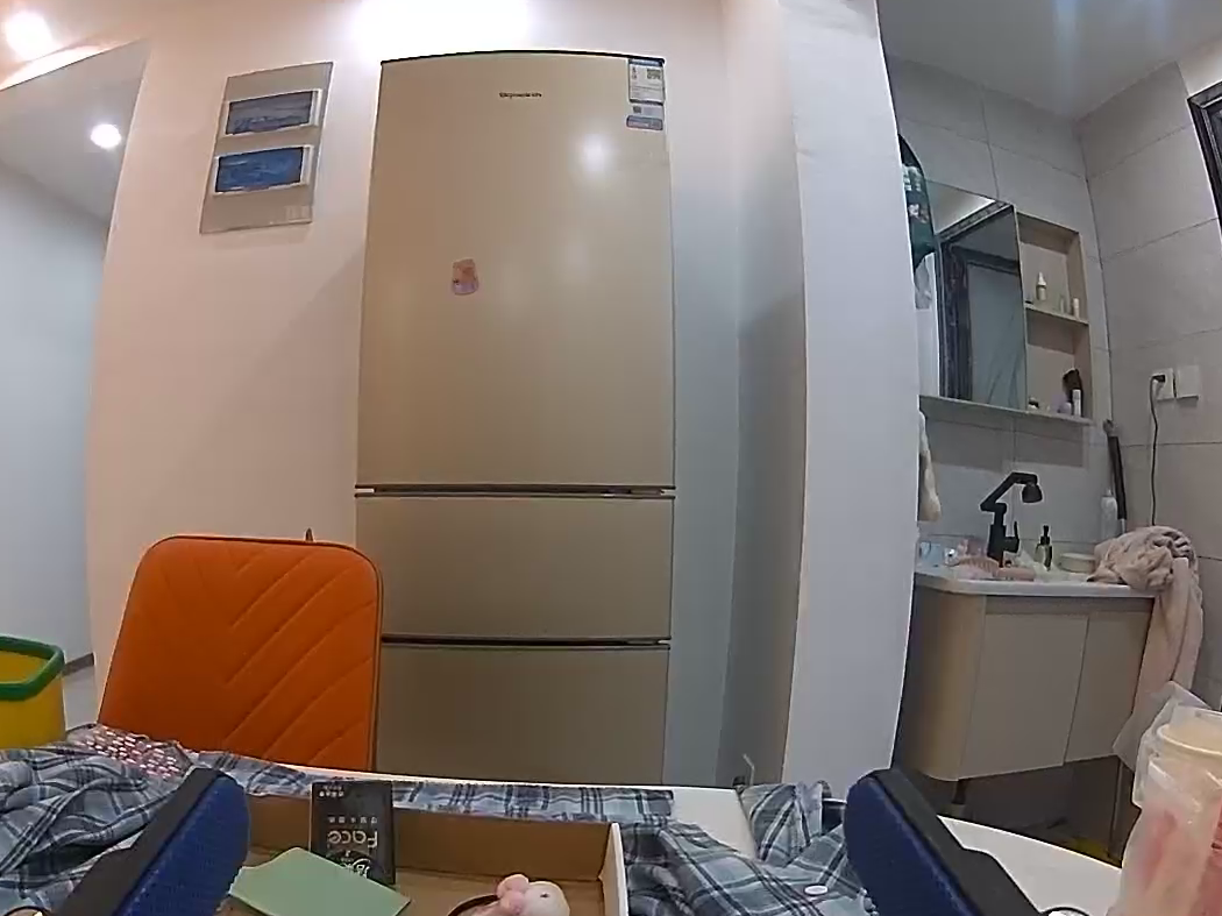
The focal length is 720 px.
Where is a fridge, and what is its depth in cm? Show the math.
Position in the image: (513, 476)
Edge pixels: (360, 414), (671, 419)
Span in pixels = √((671 - 360)² + (419 - 414)²) = 311 px
Physical span ≈ 50.7 cm
Distance = focal length × physical span / span in pixels = 720 × 50.7 / 311 = 117.4 cm
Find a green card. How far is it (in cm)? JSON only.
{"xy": [300, 890], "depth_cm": 30.2}
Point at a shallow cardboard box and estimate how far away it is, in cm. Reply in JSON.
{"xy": [448, 859], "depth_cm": 39.9}
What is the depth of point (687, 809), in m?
0.511
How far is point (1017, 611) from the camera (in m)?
1.216
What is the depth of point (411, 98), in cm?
106.5
